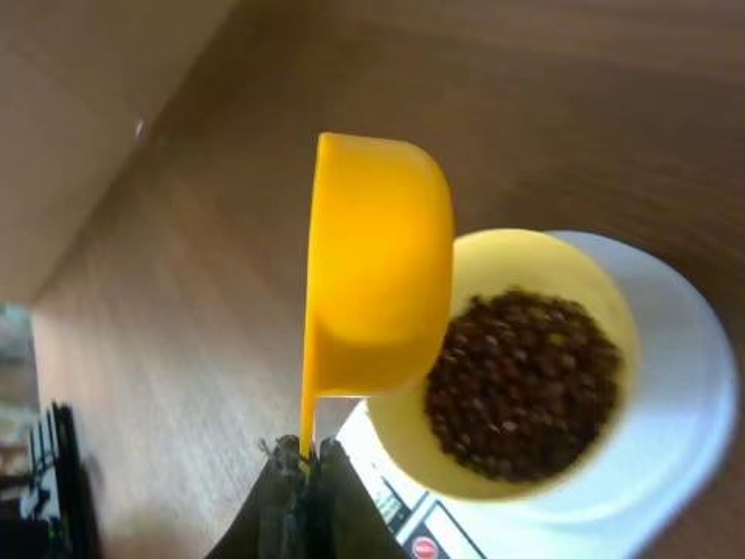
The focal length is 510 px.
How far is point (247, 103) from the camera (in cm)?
66.4
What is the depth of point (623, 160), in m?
0.296
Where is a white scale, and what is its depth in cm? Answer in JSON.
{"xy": [595, 519], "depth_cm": 20.8}
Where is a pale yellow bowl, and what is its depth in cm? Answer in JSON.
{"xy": [505, 256], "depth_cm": 23.9}
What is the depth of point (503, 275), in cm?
25.2
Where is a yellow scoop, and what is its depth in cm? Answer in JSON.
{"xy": [381, 208], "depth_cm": 10.2}
